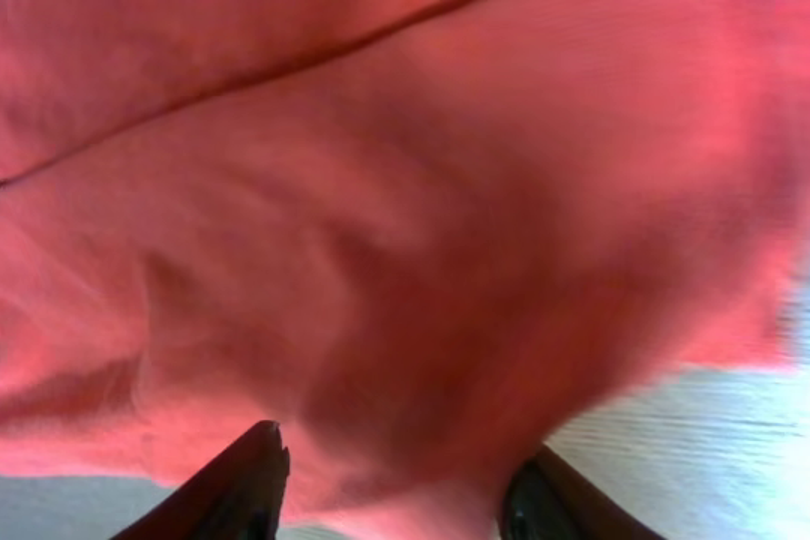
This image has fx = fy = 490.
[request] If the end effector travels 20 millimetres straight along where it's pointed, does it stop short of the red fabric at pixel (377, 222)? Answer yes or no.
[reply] Yes.
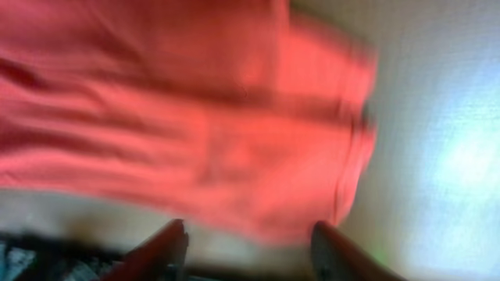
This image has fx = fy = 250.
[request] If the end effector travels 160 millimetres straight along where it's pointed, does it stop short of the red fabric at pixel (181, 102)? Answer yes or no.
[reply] No.
